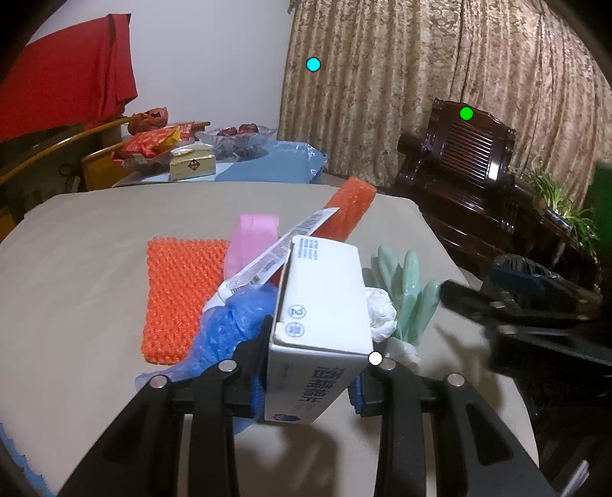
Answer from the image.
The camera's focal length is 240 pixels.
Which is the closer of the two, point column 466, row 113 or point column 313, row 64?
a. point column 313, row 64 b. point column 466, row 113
b
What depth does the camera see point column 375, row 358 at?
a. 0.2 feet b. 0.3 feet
b
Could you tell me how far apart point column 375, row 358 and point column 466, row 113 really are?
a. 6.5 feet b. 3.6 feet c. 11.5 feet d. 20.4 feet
a
